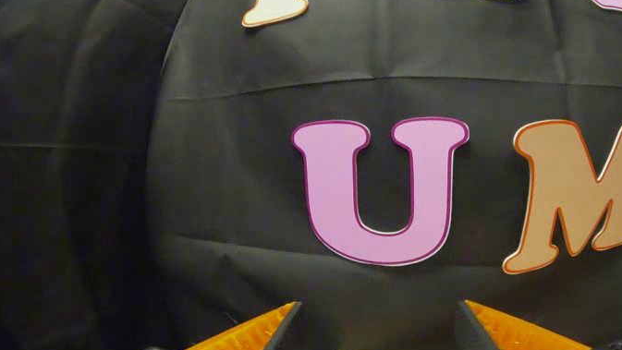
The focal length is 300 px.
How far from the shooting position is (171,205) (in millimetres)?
660

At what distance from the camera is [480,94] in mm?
391

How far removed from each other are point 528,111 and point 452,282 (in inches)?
14.43

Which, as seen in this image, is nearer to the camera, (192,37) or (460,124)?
(460,124)

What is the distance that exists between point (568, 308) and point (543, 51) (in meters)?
0.582

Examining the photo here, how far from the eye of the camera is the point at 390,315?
512 millimetres

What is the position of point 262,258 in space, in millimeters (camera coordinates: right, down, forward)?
(-111, 198, 596)

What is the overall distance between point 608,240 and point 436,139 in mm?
405

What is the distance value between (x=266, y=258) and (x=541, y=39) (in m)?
0.718

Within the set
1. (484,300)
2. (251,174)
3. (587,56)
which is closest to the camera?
(587,56)

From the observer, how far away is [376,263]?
50.5 cm

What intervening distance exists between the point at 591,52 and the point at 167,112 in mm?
917

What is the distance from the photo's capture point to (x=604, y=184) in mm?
297

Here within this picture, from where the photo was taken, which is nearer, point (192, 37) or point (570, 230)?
point (570, 230)

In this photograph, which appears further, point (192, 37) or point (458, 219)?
point (192, 37)

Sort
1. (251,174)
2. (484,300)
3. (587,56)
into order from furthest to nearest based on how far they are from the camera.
(251,174), (484,300), (587,56)

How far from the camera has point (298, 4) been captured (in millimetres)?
536

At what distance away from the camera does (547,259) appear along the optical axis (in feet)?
1.201

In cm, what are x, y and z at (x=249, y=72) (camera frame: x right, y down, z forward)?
(-14.0, -24.0, 57.7)

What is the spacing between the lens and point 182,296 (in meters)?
0.671

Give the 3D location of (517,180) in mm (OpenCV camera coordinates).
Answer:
(320, 12, 376)

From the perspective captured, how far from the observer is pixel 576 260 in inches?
13.51

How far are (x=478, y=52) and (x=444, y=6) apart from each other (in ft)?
0.417
